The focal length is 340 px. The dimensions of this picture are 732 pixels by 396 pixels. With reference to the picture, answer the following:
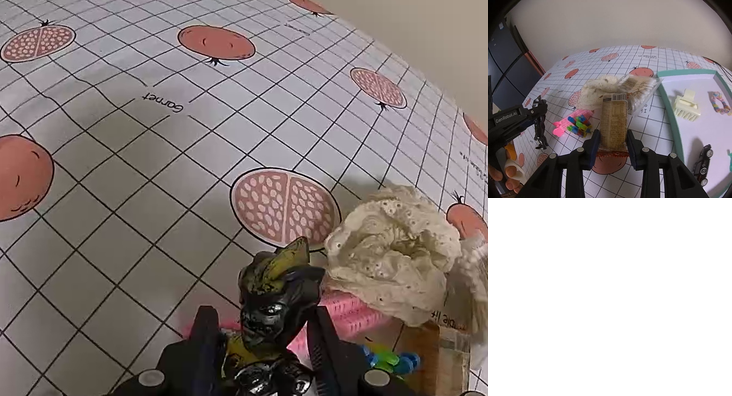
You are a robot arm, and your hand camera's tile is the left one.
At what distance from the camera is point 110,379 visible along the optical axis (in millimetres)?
126

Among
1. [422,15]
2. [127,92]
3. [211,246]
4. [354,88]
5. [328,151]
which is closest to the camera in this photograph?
[211,246]

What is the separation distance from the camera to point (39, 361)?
0.120 meters

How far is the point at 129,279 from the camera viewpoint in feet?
0.507

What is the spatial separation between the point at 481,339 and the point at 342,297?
11.1 cm

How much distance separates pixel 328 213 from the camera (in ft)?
0.696

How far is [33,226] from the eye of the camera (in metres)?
0.153

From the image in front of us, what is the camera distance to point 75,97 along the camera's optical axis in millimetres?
207

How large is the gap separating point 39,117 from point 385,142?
274 millimetres

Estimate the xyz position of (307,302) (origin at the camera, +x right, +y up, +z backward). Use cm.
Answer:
(2.1, -3.4, -10.4)

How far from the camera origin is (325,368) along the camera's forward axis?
0.267ft

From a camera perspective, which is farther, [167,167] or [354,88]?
[354,88]

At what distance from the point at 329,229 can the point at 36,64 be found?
25.5cm

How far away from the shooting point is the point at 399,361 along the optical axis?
0.418 feet

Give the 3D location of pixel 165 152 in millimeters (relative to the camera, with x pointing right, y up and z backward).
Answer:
(-48, 28, -202)

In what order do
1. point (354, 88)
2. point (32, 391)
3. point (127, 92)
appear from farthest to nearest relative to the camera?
point (354, 88), point (127, 92), point (32, 391)

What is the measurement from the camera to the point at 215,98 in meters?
0.242

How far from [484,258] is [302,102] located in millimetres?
189

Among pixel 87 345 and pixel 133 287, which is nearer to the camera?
pixel 87 345

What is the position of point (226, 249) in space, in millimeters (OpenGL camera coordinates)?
(-9, -27, -178)

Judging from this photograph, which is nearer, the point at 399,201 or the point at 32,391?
the point at 32,391

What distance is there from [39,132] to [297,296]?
0.185m

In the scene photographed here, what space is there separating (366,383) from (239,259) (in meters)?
0.115
